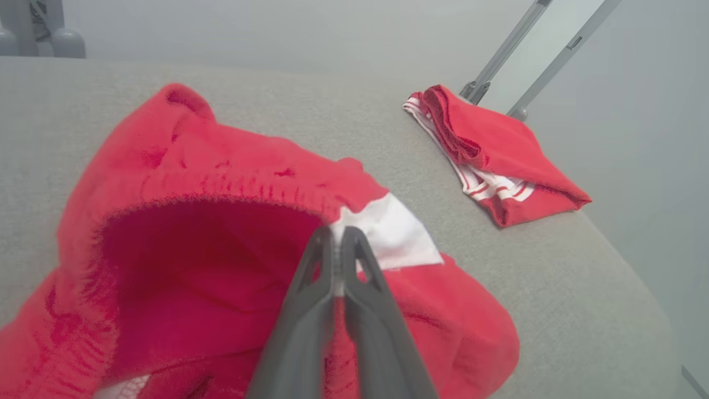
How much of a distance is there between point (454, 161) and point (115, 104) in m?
0.313

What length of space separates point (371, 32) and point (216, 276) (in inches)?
27.92

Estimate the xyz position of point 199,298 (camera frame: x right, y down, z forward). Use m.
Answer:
(-0.065, 0.042, 0.146)

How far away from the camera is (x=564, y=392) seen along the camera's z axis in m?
0.254

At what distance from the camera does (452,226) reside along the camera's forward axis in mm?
313

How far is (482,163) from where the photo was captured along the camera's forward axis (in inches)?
14.50

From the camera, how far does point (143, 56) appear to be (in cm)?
56.1

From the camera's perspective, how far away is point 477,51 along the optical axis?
94.6cm

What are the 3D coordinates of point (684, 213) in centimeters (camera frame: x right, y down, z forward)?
(67.4, 2.8, 72.1)

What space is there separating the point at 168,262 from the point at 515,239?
0.308 m

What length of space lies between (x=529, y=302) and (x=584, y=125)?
29.84 inches

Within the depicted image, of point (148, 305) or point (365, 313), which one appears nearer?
point (365, 313)

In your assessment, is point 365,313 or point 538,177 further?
point 538,177

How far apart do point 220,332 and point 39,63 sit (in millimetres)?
272

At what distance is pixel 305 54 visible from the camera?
2.327 feet

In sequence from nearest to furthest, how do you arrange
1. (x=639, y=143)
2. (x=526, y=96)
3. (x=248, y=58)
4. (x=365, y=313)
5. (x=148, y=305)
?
(x=365, y=313)
(x=148, y=305)
(x=248, y=58)
(x=639, y=143)
(x=526, y=96)

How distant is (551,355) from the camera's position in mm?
269

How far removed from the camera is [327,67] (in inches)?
29.82

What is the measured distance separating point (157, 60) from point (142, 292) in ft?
1.873

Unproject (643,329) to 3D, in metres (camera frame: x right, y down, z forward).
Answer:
(0.296, 0.134, 0.358)

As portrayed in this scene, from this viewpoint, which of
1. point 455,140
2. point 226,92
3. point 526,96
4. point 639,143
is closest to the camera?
point 226,92

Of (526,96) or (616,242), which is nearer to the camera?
(616,242)

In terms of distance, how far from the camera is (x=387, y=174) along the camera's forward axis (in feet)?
1.068
